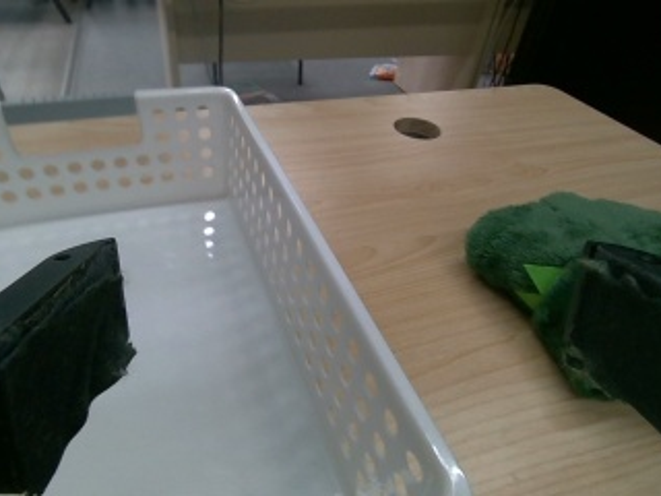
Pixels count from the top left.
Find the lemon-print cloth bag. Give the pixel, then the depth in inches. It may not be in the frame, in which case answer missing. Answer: missing
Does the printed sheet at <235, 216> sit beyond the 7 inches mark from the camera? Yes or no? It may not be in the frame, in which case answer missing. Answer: missing
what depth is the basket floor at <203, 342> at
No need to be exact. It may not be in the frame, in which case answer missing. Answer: About 10 inches.
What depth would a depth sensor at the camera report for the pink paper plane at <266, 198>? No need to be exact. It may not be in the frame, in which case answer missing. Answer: missing
